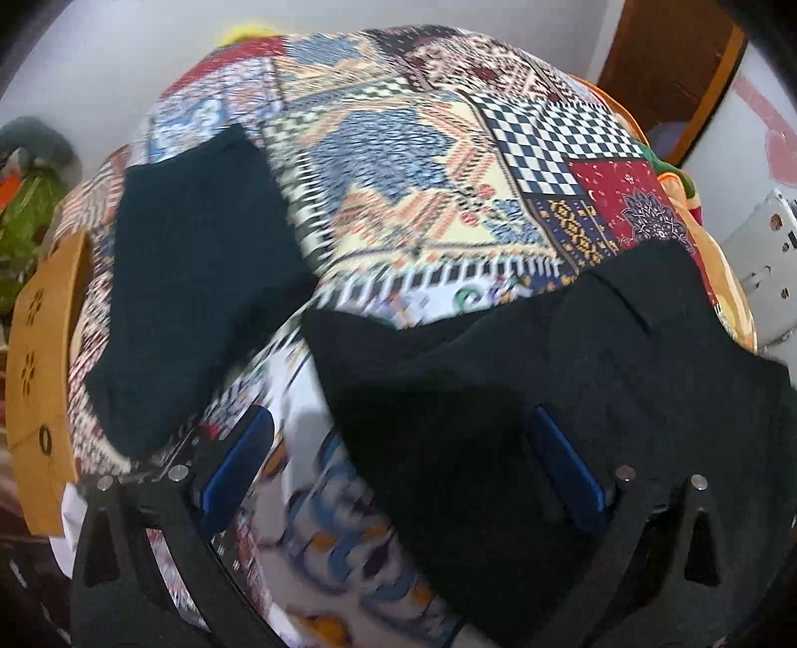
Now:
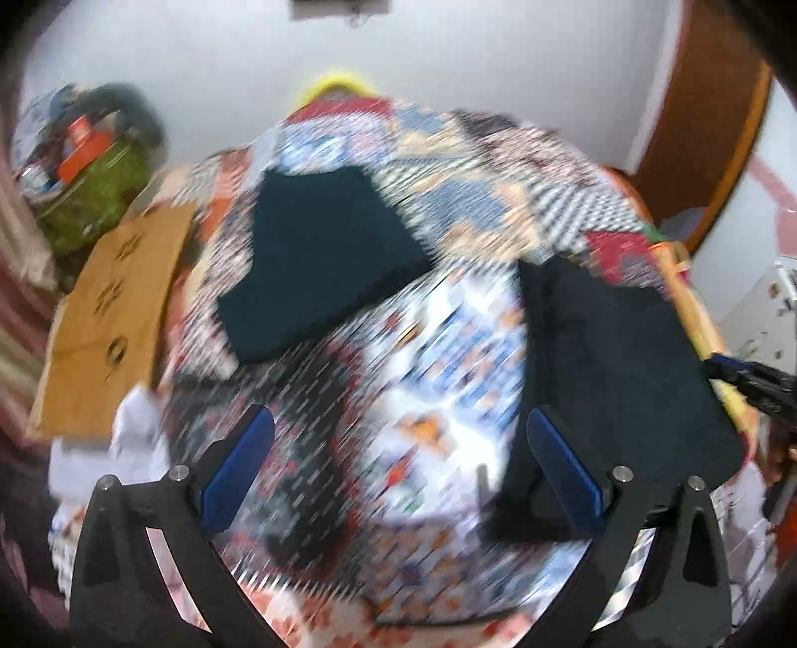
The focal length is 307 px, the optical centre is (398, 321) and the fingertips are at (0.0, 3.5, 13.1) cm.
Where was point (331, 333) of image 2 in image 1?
[210, 402]
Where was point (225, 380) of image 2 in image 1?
[127, 472]
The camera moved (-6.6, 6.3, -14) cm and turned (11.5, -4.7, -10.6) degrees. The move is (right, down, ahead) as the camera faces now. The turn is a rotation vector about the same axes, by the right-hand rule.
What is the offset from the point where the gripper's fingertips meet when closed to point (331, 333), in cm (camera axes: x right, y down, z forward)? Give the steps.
Match in image 1: (210, 402)
Lens distortion: too large to triangulate
Estimated depth ≈ 32.3 cm
Right of the camera ≈ -7.2 cm
Down from the camera ≈ 1.2 cm
From the fingertips = (right, down, depth) - fingertips = (-7.2, 1.2, 32.3) - (0.0, 3.5, 13.1) = (-7.2, -2.3, 19.2) cm
Between the fingers? no
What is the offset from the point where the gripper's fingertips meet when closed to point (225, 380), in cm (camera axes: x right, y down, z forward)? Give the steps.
Match in image 1: (127, 472)
Lens distortion: too large to triangulate
Estimated depth ≈ 29.0 cm
Right of the camera ≈ -18.7 cm
Down from the camera ≈ 6.3 cm
From the fingertips = (right, down, depth) - fingertips = (-18.7, 6.3, 29.0) - (0.0, 3.5, 13.1) = (-18.7, 2.8, 15.9) cm
Between the fingers? no
